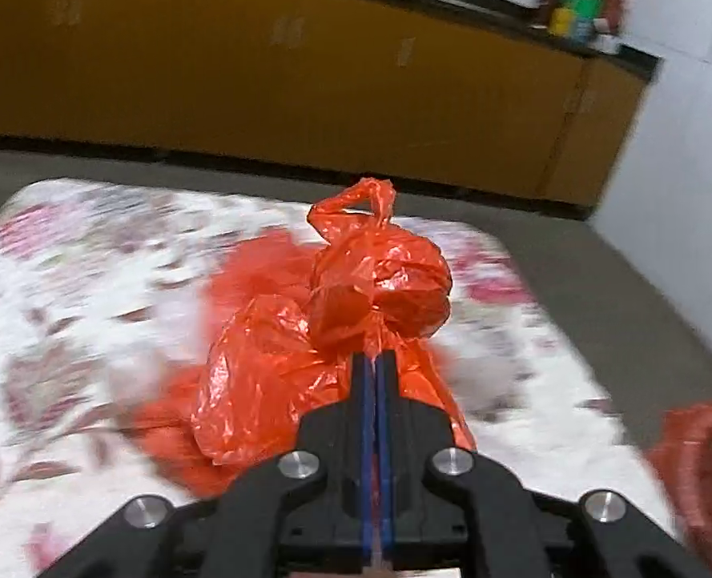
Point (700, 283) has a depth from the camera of 1536 millimetres.
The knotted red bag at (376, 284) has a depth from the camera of 130 millimetres.
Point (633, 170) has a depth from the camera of 1884 millimetres.
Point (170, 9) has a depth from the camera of 1301 millimetres.
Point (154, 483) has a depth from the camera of 245 millimetres.
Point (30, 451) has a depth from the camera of 232 millimetres.
